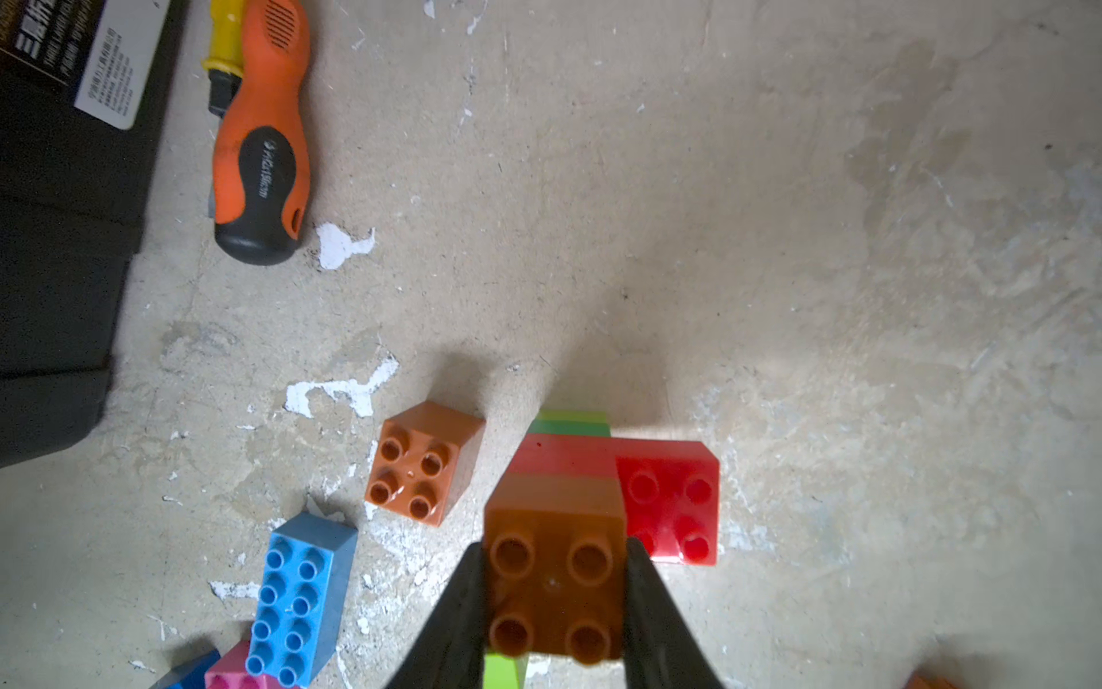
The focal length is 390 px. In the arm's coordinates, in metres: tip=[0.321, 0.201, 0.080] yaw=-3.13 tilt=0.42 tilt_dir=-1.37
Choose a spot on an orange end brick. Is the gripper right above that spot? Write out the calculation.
Orange end brick: at (430, 438)
Spot straight below the gripper: (551, 564)
Gap right in the picture ≈ -0.050 m
Gap up in the picture ≈ 0.014 m
Picture right, in the arm's axes = (cos(yaw), sin(yaw)) = (cos(-3.13), sin(-3.13)) = (-1.000, -0.012)
Picture up, in the arm's axes = (-sin(yaw), cos(yaw)) = (0.012, -1.000)
Move = gap right · picture right + gap up · picture up = -0.050 · (-1.000, -0.012) + 0.014 · (0.012, -1.000) = (0.050, -0.013) m
Goal = tip + move = (0.321, 0.201) + (0.050, -0.013) = (0.371, 0.188) m
Length of the move = √(0.050² + (-0.013)²) = 0.052 m
Lined up (within 0.02 m)? 0.052 ≥ 0.02, so no
